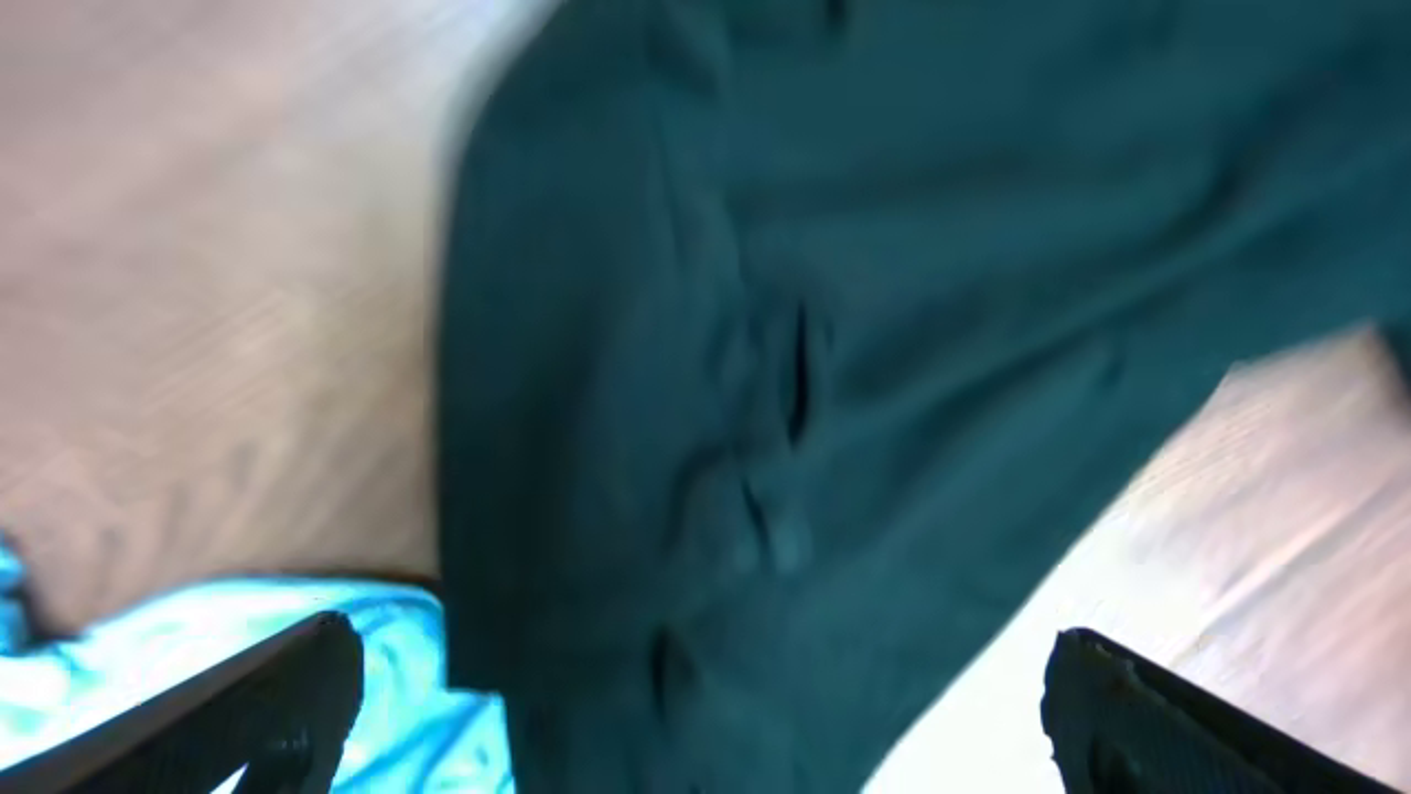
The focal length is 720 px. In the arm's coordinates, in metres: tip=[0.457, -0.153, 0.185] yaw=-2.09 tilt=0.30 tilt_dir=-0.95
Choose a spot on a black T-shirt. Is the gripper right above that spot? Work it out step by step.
Black T-shirt: pixel (885, 331)
Spot straight below the gripper: (644, 398)
Gap right in the picture ≈ 0.095 m
Gap up in the picture ≈ 0.025 m
Picture right, in the arm's axes = (cos(yaw), sin(yaw)) = (cos(-2.09), sin(-2.09)) = (-0.496, -0.868)
Picture up, in the arm's axes = (-sin(yaw), cos(yaw)) = (0.868, -0.496)
Move = gap right × picture right + gap up × picture up = 0.095 × (-0.496, -0.868) + 0.025 × (0.868, -0.496) = (-0.025, -0.095) m
Goal = tip + move = (0.457, -0.153) + (-0.025, -0.095) = (0.432, -0.248) m
Length of the move = √((-0.025)² + (-0.095)²) = 0.098 m
Lined up (within 0.02 m)? 0.098 ≥ 0.02, so no
